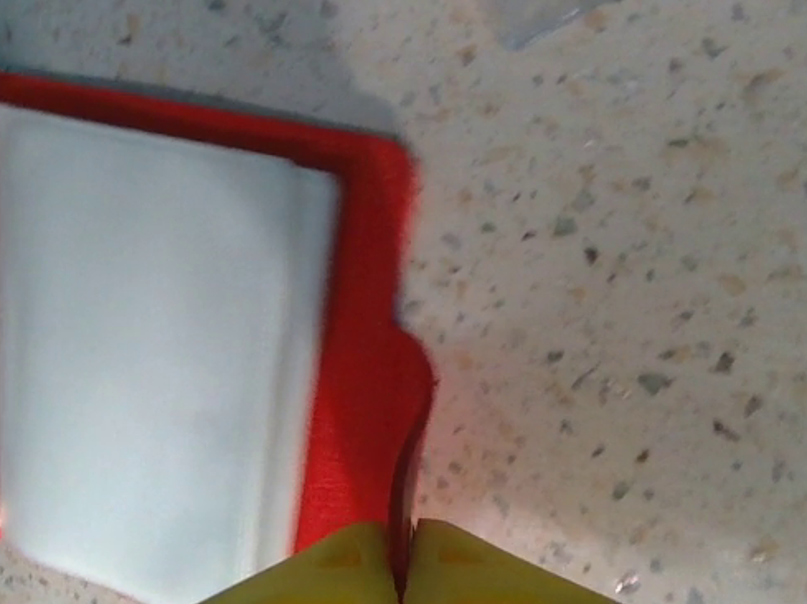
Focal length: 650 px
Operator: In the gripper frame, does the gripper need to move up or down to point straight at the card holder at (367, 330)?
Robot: up
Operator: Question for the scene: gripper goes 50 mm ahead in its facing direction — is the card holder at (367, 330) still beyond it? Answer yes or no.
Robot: no
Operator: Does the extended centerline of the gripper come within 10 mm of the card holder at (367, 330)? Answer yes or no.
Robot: no
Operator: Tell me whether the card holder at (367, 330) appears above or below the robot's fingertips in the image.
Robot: above
